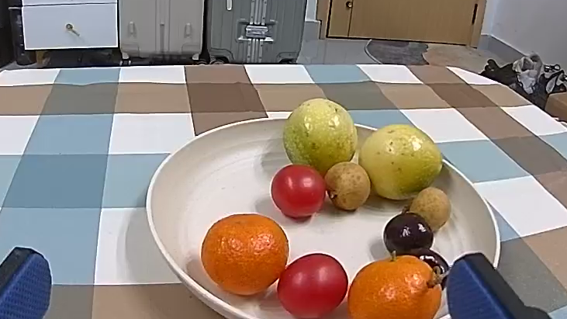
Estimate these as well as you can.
Judging by depth from the camera, is the tangerine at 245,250 farther or closer than the white plate at 215,176? -> Closer
In the image, to move the white plate at 215,176 to the tangerine, is the direction down or up? -> Down
The gripper's maximum opening is 7 centimeters. Is the tangerine too wide to go between the fingers? Answer yes or no. -> No
